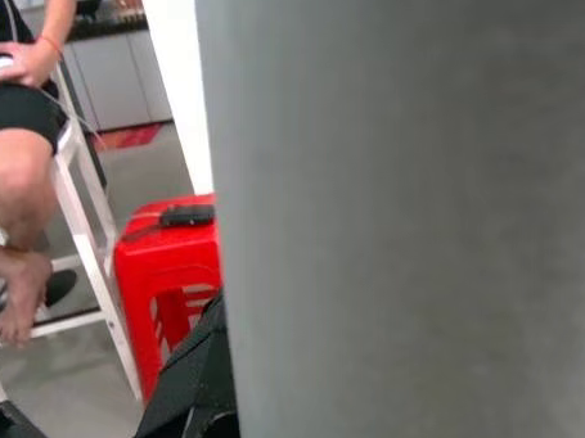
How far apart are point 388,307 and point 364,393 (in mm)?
11

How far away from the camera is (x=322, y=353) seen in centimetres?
5.9

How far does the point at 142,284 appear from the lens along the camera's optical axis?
112.6cm

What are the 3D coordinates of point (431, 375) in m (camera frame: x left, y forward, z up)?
(-0.015, 0.056, -0.017)

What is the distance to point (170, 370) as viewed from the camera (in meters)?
0.082

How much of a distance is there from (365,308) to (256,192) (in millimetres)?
17

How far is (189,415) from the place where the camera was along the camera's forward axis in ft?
0.220

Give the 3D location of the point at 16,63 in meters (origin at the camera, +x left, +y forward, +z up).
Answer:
(0.587, 1.142, 0.332)

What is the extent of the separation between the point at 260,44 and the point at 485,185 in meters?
0.026

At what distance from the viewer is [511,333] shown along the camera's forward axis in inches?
2.07

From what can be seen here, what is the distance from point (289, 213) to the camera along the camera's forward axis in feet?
0.183

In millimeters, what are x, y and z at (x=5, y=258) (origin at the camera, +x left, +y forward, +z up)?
(593, 1132, -82)

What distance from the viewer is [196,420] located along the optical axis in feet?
0.219

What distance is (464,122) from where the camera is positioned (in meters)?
0.047

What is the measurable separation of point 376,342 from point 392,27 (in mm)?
32

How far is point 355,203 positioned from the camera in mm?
52
